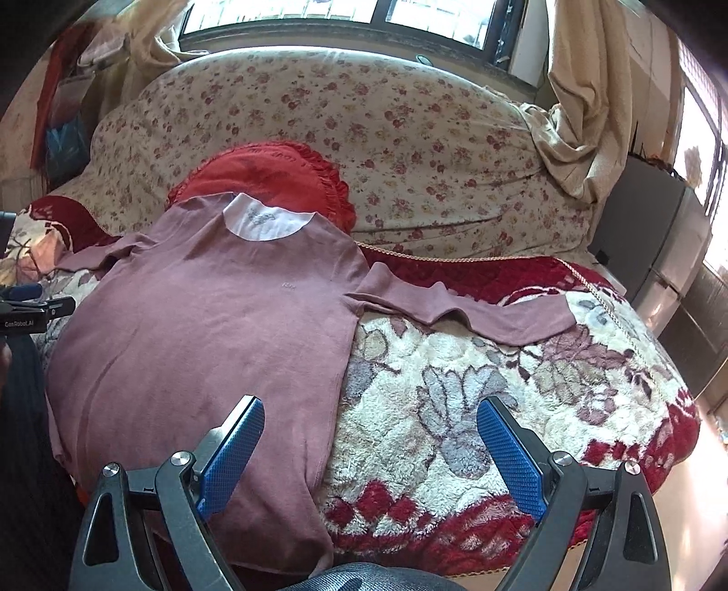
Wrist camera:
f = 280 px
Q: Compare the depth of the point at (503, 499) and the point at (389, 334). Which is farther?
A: The point at (389, 334).
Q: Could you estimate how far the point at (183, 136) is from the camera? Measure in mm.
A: 516 mm.
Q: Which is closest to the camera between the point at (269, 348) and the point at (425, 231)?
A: The point at (269, 348).
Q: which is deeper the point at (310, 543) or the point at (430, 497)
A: The point at (430, 497).
